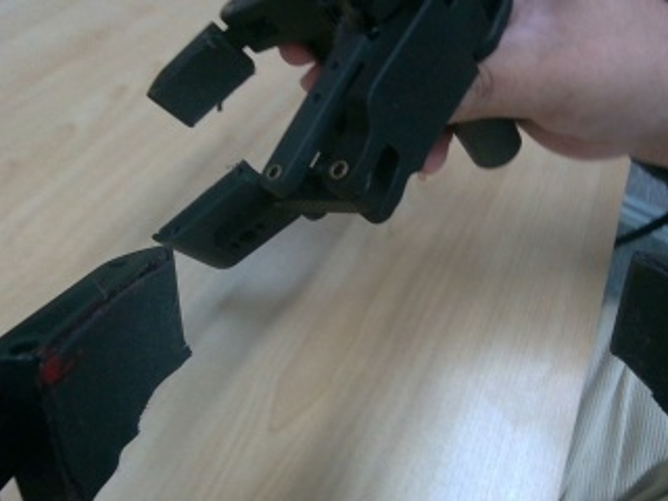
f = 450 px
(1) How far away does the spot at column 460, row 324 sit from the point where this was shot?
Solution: About 242 mm from the camera.
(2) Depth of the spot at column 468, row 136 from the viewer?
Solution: Somewhere near 189 mm.
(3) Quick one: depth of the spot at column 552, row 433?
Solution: It's about 211 mm away.
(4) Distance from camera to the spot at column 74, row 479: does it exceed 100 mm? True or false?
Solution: False
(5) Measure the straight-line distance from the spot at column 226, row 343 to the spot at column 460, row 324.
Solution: Close to 123 mm.
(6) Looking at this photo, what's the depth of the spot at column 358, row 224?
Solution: Close to 276 mm.
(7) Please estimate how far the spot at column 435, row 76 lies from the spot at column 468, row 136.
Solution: It comes to 74 mm.
